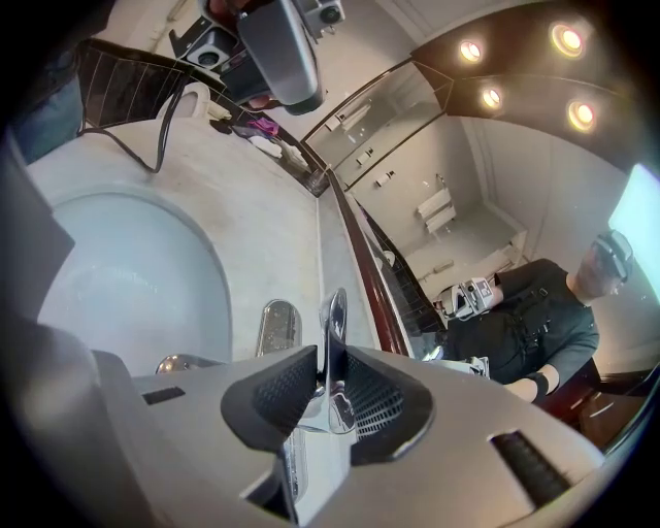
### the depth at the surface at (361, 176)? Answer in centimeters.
118.5 centimeters.

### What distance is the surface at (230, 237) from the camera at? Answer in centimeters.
Estimated at 23.2 centimeters.

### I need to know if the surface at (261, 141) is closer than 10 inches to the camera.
Nope

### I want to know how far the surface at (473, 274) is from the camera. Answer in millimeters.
Roughly 1293 millimeters.

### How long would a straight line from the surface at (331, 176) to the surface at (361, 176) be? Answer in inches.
They're about 23.2 inches apart.

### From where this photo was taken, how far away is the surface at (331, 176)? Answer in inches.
It's 29.0 inches away.

